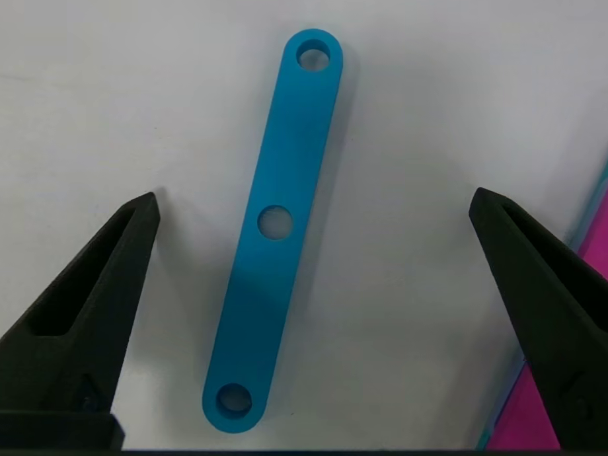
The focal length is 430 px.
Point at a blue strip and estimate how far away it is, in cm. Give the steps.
Position in the image: (259, 293)
Edges: (226, 431), (320, 30)
Size in the image = √((320 - 226)² + (431 - 30)²) = 412 px
Physical size ≈ 11.8 cm
Depth = focal length × physical size / size in the image = 430 × 11.8 / 412 = 12.3 cm
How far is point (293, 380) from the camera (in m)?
0.13
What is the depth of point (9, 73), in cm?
13.8
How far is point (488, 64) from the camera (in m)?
0.14
